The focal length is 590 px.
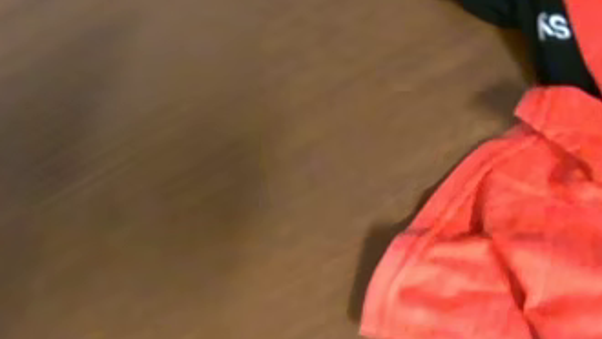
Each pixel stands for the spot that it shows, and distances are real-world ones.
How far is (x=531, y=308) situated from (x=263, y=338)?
0.446 ft

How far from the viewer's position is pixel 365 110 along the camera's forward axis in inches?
12.74

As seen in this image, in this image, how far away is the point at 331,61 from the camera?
33.7 centimetres

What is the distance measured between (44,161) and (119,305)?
10.4cm

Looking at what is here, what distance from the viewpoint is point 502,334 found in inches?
10.41

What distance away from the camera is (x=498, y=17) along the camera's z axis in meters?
0.308

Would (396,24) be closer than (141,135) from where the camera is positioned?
Yes

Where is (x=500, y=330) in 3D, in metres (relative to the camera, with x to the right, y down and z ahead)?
(0.093, 0.075, 0.265)

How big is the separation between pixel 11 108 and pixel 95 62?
62 mm

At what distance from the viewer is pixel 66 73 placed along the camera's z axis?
388 mm

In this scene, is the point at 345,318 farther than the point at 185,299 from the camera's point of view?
No

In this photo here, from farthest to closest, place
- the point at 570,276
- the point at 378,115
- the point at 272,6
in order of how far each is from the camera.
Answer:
the point at 272,6
the point at 378,115
the point at 570,276

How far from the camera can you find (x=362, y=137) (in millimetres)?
320

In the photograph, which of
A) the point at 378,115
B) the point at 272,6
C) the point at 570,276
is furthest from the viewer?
the point at 272,6

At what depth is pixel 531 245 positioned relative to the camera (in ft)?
0.868

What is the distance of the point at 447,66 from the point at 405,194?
7.4 cm

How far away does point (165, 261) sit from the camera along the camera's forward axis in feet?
1.106

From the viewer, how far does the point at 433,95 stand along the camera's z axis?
0.314 metres

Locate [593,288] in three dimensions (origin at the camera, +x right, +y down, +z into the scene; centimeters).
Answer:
(13.3, 5.4, 25.4)

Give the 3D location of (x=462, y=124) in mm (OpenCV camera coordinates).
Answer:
(86, -24, 306)

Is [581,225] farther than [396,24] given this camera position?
No

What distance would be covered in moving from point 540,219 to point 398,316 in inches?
3.25

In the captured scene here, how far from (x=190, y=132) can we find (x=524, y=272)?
0.201m
